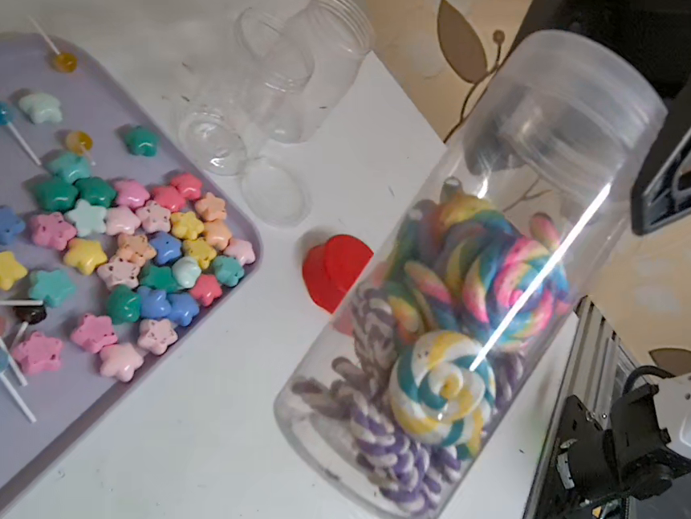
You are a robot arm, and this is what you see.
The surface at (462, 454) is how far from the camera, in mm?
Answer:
Its depth is about 146 millimeters.
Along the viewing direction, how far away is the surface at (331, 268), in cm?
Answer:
Close to 47.6 centimeters.
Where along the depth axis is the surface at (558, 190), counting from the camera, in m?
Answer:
It's roughly 0.141 meters from the lens.
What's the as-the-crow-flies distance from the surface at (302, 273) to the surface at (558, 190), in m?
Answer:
Estimated: 0.366 meters.
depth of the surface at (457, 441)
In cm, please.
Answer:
Estimated at 14.4 centimeters.
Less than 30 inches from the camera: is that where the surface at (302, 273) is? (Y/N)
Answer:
Y.
